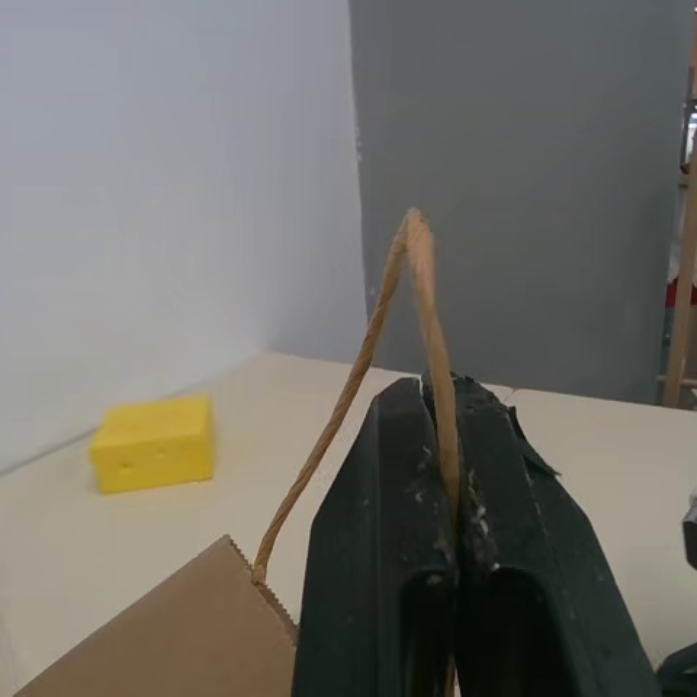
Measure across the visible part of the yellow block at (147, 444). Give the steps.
Real size ≈ 10.4 cm
Endpoints: (90, 452), (212, 437)
Apparent size = √((212 − 90)² + (452 − 437)²) = 123 px
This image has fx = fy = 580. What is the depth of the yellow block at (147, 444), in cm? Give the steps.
Depth = focal length × real size / apparent size = 580 × 10.4 / 123 = 49.0 cm
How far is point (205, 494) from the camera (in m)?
0.503
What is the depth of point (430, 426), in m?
0.071
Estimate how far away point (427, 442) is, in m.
0.068
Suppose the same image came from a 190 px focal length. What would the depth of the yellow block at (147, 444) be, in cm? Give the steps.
Depth = focal length × real size / apparent size = 190 × 10.4 / 123 = 16.1 cm
